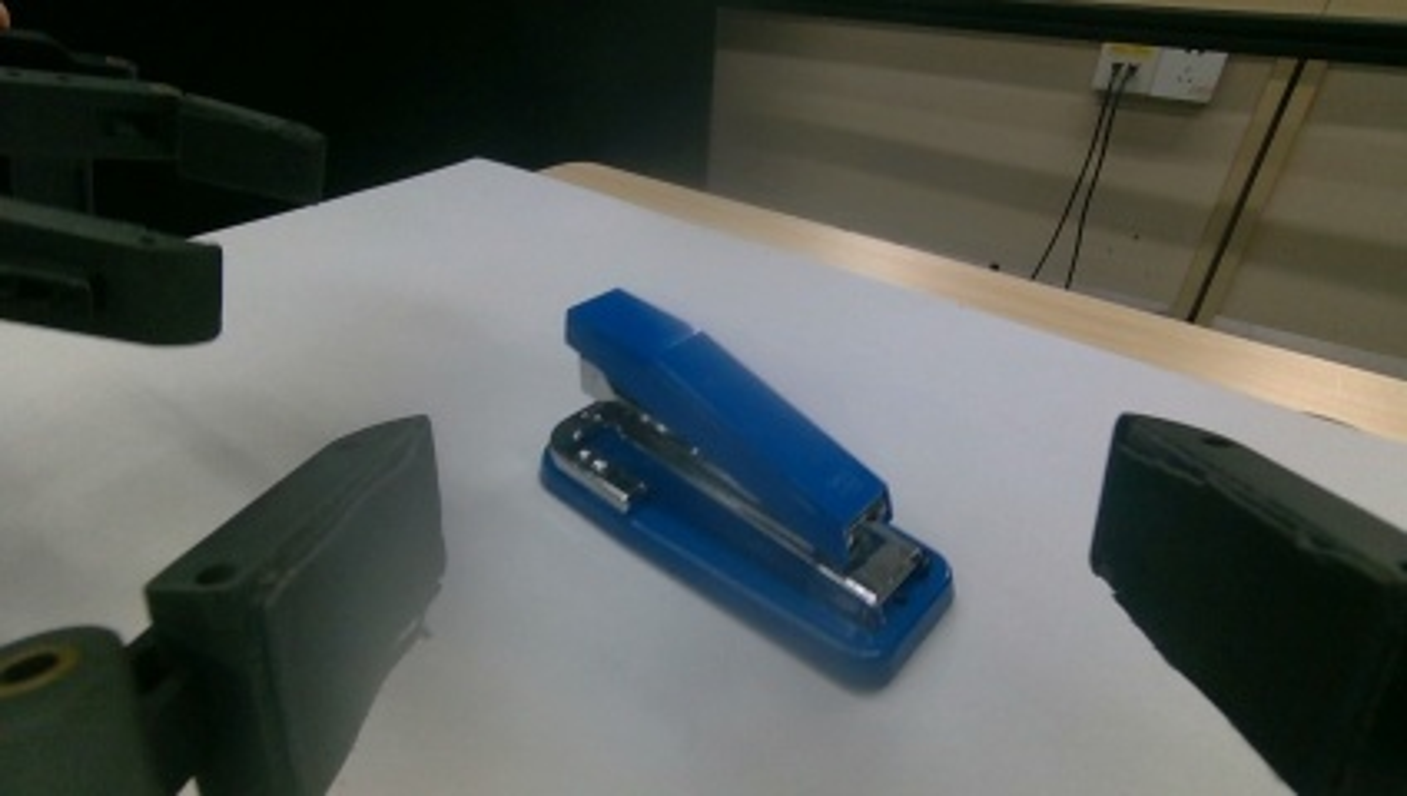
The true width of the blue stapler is 59mm.
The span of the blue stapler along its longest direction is 130mm.
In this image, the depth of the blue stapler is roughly 216mm.
